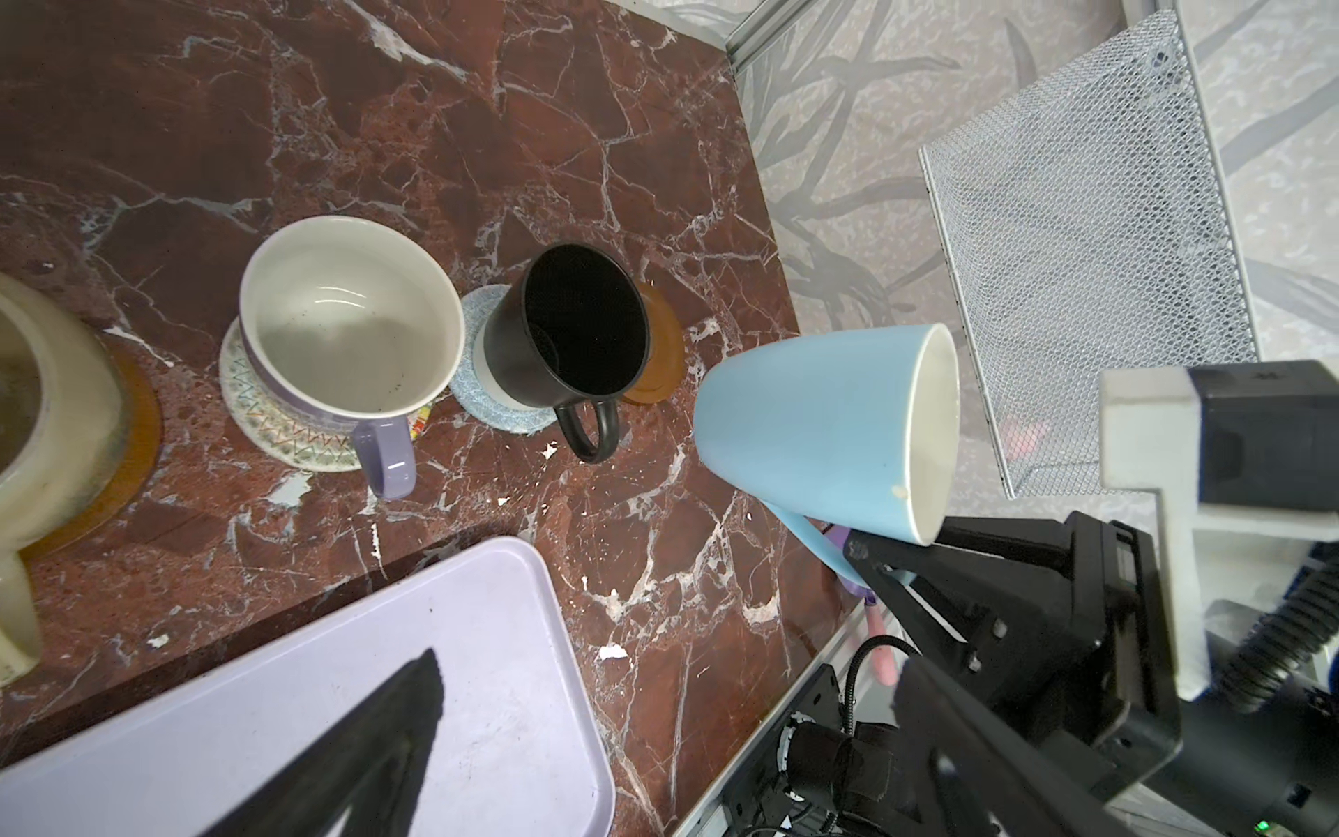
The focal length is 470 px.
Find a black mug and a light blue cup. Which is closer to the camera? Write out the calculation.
Black mug: pixel (565, 335), depth ~ 35.3 cm
Light blue cup: pixel (825, 416), depth ~ 18.5 cm
Compare the depths: 18.5 < 35.3
Closer: light blue cup
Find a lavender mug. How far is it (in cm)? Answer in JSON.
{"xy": [351, 303], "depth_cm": 27.8}
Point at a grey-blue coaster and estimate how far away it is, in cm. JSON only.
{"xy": [523, 423], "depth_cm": 34.9}
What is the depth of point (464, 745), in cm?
29.1
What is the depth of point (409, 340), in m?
0.288
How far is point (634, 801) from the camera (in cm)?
36.6
